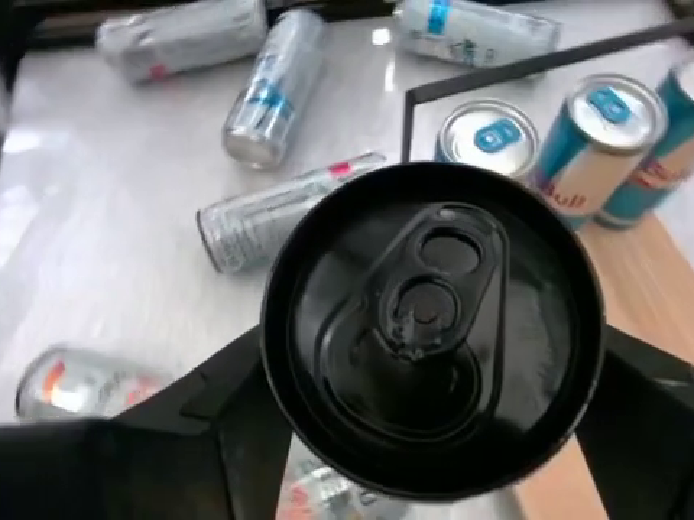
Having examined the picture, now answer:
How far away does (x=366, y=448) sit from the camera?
0.251 ft

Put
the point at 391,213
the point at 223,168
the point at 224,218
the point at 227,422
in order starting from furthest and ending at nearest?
1. the point at 223,168
2. the point at 224,218
3. the point at 391,213
4. the point at 227,422

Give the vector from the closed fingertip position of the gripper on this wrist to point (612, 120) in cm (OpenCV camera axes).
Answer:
(12.2, -9.2, 12.9)

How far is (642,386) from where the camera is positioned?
0.069 meters

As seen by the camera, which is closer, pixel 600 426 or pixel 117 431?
pixel 117 431

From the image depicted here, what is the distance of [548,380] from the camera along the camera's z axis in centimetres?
7.5

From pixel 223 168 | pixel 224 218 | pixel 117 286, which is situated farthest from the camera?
pixel 223 168

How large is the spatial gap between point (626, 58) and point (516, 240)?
545 millimetres

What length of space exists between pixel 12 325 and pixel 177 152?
0.666 ft

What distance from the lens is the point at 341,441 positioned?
7.7 cm

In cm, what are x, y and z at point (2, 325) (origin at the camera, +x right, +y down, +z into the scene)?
(-28.0, 5.4, 40.1)

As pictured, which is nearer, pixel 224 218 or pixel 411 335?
pixel 411 335

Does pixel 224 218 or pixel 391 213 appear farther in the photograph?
pixel 224 218

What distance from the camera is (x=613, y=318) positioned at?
0.330 m

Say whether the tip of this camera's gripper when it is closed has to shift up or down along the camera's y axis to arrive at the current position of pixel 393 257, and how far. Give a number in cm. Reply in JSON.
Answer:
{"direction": "up", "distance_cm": 1.9}

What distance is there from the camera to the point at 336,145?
462 mm

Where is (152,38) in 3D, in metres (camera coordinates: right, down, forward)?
(-0.182, -0.209, 0.454)

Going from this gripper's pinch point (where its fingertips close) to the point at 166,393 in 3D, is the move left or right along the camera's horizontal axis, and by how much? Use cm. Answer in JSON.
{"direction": "left", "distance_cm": 4.4}

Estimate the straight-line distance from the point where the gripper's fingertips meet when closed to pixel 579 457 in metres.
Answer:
0.255

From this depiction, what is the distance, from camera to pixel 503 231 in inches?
3.14

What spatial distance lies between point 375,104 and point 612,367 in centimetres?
44.2

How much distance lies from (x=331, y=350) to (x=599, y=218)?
0.333m

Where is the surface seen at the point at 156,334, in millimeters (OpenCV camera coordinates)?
(-153, 61, 392)

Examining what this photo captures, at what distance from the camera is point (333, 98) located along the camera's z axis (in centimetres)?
48.7

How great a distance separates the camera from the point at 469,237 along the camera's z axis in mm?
79

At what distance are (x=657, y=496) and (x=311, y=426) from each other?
0.177ft

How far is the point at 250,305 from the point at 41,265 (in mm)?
189
